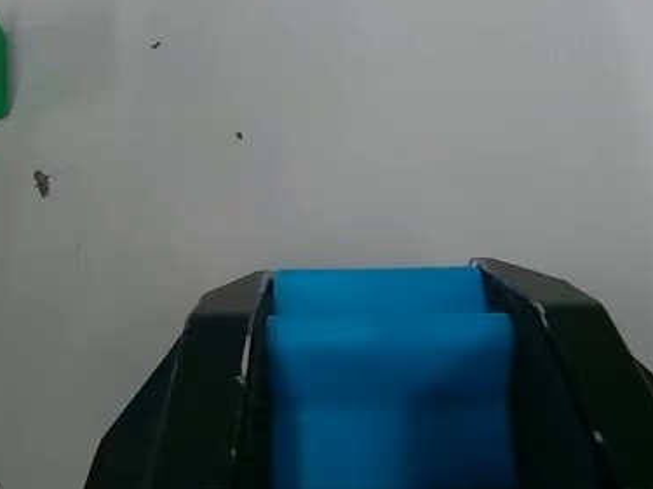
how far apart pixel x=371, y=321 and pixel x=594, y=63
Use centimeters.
9 centimeters

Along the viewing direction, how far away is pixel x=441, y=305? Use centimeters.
9 centimeters

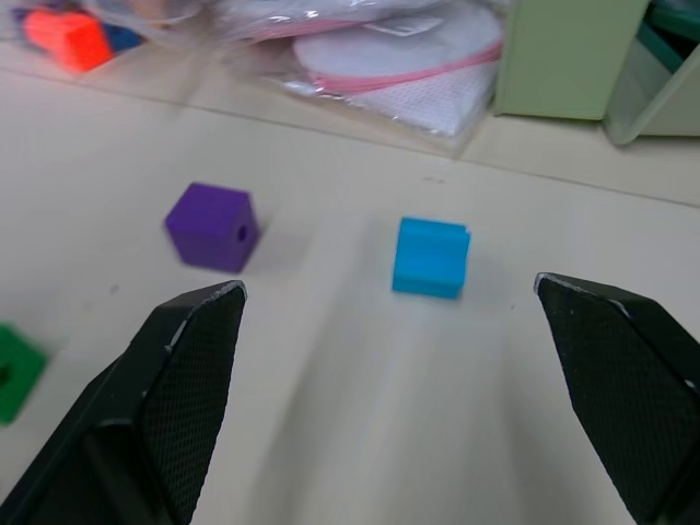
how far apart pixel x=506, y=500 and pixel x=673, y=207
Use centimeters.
18 centimeters

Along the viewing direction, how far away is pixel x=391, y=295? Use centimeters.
19 centimeters

